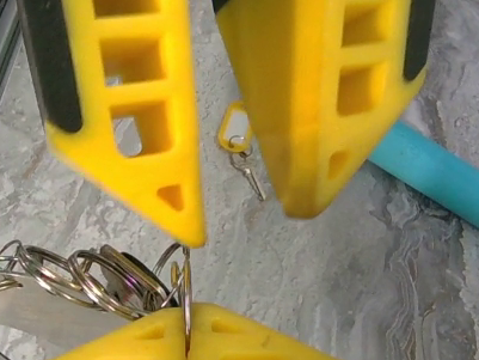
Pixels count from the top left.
- Were this image turned on its side clockwise, would the yellow tag @ (x=234, y=135) be shown below or above the teal tube?
- Above.
- If a plate must go to the right of both the yellow tag @ (x=234, y=135) and the teal tube in the image, which one must it go beside, the teal tube or the yellow tag @ (x=234, y=135)?
- The teal tube.
